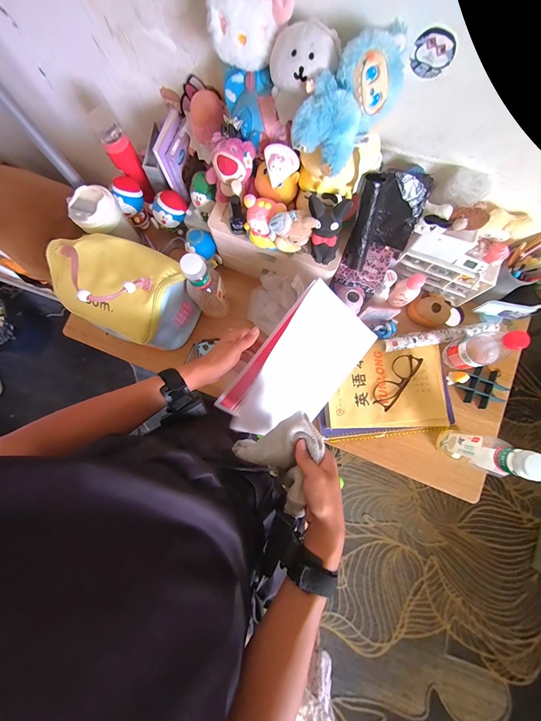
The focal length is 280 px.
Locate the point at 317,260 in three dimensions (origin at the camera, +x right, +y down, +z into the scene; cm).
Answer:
(8.4, -18.0, 50.7)

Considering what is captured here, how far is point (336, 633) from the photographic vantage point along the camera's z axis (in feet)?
4.11

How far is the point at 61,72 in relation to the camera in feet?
2.00

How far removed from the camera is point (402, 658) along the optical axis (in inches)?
49.63

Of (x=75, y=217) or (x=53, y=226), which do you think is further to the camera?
(x=53, y=226)

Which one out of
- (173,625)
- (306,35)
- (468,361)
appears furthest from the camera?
(468,361)

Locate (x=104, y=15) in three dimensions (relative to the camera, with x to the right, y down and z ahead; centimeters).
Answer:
(-25.5, -53.1, 43.2)

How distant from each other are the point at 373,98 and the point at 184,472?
19.53 inches

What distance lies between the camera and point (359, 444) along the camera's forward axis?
61.3 centimetres

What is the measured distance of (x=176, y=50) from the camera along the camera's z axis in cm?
43.8

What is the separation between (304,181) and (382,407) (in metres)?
0.46

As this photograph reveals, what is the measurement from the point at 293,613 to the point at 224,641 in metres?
0.09

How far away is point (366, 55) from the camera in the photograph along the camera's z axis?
1.032 feet

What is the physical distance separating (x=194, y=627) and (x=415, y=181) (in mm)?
579

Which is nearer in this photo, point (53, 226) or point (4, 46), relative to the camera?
point (4, 46)

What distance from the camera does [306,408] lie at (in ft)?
1.89

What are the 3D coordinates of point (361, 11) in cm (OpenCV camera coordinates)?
(10.3, -39.7, 31.8)

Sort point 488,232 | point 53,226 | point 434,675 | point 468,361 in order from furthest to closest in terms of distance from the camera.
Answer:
1. point 434,675
2. point 53,226
3. point 468,361
4. point 488,232

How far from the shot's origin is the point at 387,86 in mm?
335

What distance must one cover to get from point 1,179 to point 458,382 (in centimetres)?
130.1

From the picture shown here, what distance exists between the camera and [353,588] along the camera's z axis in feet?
4.18

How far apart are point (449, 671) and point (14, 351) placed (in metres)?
2.48

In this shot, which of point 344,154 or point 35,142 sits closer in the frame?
point 344,154
